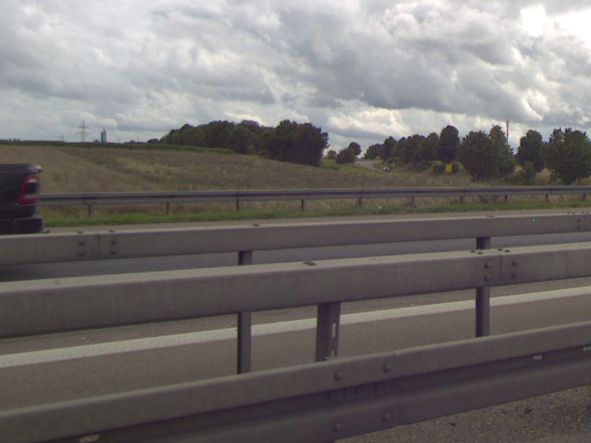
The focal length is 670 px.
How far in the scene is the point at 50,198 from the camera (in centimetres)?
931

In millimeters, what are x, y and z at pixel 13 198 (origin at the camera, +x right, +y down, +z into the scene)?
(-3492, -321, 9056)

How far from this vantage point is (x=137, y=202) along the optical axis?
10034mm

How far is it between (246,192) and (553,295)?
532 inches

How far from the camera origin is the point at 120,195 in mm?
9949

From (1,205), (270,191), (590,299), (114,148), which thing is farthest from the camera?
(270,191)

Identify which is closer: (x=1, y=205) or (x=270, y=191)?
(x=1, y=205)

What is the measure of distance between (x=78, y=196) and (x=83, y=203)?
117 mm

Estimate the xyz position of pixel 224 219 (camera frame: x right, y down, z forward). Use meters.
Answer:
(-0.45, -0.02, 4.56)

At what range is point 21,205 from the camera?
30.3ft

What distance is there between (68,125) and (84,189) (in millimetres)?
924

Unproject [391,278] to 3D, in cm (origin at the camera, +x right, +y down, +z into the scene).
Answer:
(44, 25, 305)

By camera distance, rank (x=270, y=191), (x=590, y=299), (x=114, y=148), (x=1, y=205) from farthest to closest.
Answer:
(x=270, y=191)
(x=114, y=148)
(x=1, y=205)
(x=590, y=299)

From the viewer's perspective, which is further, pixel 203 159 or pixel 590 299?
pixel 203 159

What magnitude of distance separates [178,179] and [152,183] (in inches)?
14.3

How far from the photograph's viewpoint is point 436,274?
10.4ft

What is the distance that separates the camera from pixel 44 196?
929 cm

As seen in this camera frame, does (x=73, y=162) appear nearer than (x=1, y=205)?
No

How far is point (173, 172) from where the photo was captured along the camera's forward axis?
1001cm

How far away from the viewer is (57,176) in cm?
938

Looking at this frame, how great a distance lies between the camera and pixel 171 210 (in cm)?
990

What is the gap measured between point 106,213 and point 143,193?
0.60 metres

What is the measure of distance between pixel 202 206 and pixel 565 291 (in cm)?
537
